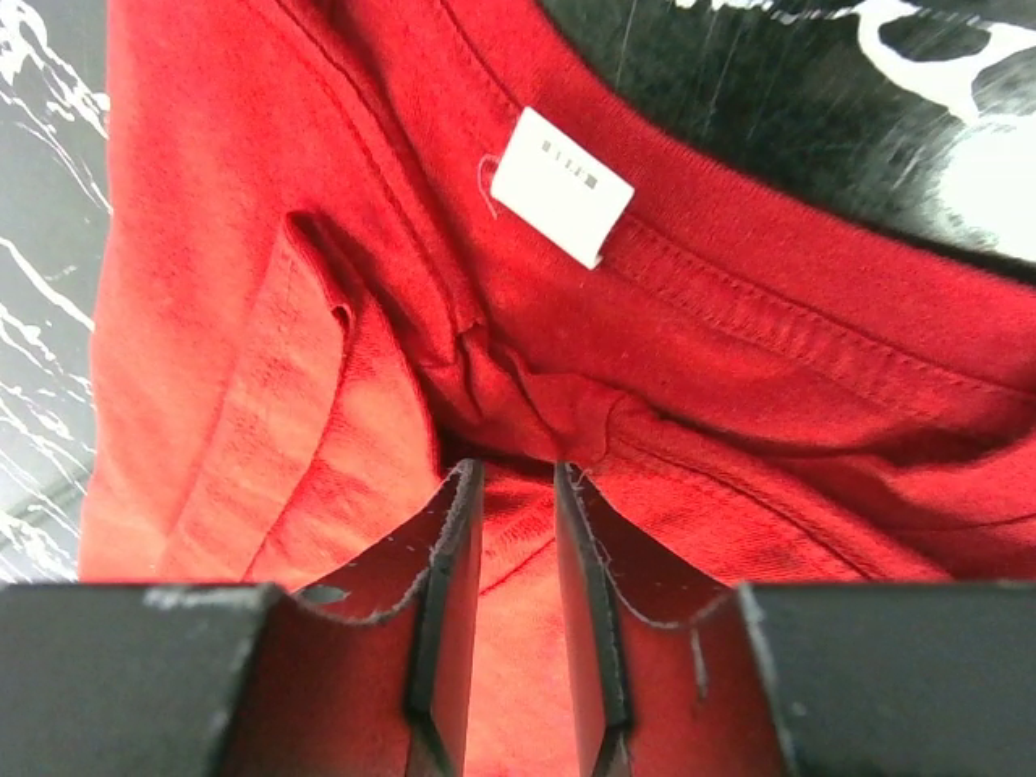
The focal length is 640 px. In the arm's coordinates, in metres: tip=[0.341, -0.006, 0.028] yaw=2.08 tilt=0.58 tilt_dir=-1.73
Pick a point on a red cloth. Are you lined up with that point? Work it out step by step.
Red cloth: pixel (797, 392)
Going straight down, the gripper lands at: (534, 457)
Gap right in the picture ≈ 0.055 m
Gap up in the picture ≈ 0.031 m
Picture right, in the arm's axes = (cos(yaw), sin(yaw)) = (cos(2.08), sin(2.08)) = (-0.487, 0.873)
Picture up, in the arm's axes = (-sin(yaw), cos(yaw)) = (-0.873, -0.487)
Move = gap right · picture right + gap up · picture up = 0.055 · (-0.487, 0.873) + 0.031 · (-0.873, -0.487) = (-0.054, 0.033) m
New position = tip + move = (0.341, -0.006) + (-0.054, 0.033) = (0.287, 0.027) m
Distance to move = √((-0.054)² + 0.033²) = 0.063 m
Lined up (within 0.02 m)? 0.063 ≥ 0.02, so no
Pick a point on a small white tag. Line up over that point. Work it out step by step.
Small white tag: pixel (562, 193)
Going straight down, the gripper lands at: (534, 457)
Gap right in the picture ≈ 0.008 m
Gap up in the picture ≈ 0.065 m
Picture right, in the arm's axes = (cos(yaw), sin(yaw)) = (cos(2.08), sin(2.08)) = (-0.487, 0.873)
Picture up, in the arm's axes = (-sin(yaw), cos(yaw)) = (-0.873, -0.487)
Move = gap right · picture right + gap up · picture up = 0.008 · (-0.487, 0.873) + 0.065 · (-0.873, -0.487) = (-0.061, -0.025) m
New position = tip + move = (0.341, -0.006) + (-0.061, -0.025) = (0.280, -0.031) m
Distance to move = √((-0.061)² + (-0.025)²) = 0.066 m
Lined up before the move (within 0.02 m)? 0.066 ≥ 0.02, so no
